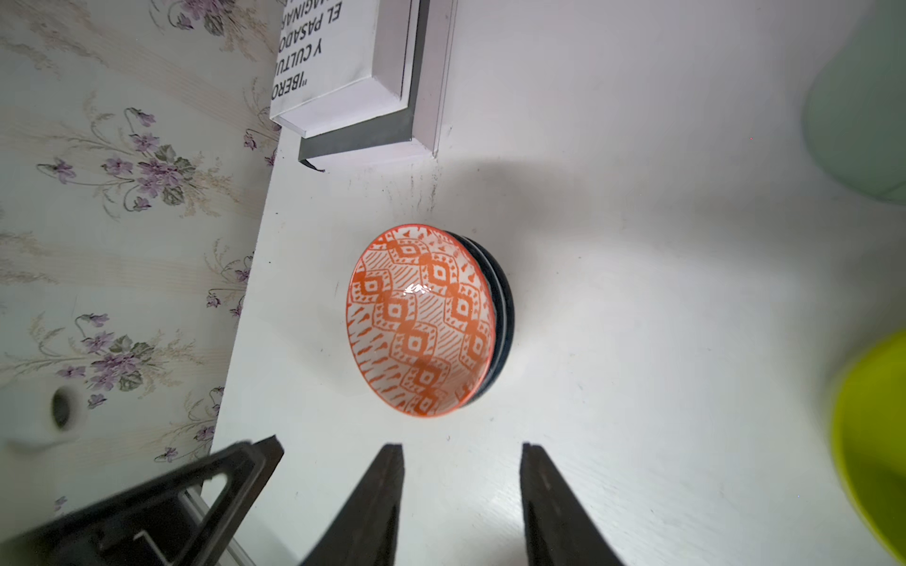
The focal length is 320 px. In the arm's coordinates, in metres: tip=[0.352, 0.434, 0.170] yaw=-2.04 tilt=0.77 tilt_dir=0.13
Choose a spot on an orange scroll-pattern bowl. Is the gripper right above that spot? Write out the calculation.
Orange scroll-pattern bowl: at (420, 307)
Where the gripper would land: (563, 385)
Gap right in the image ≈ -0.100 m
Gap up in the image ≈ 0.054 m
Image right, in the arm's axes = (cos(yaw), sin(yaw)) = (cos(-2.04), sin(-2.04)) = (-0.452, -0.892)
Image up, in the arm's axes = (-sin(yaw), cos(yaw)) = (0.892, -0.452)
Move = gap right * image right + gap up * image up = -0.100 * (-0.452, -0.892) + 0.054 * (0.892, -0.452) = (0.093, 0.065) m
Target = tip + move = (0.352, 0.434) + (0.093, 0.065) = (0.445, 0.499) m
Distance to move = sqrt(0.093^2 + 0.065^2) = 0.113 m
Lined up (within 0.02 m)? 0.113 >= 0.02, so no
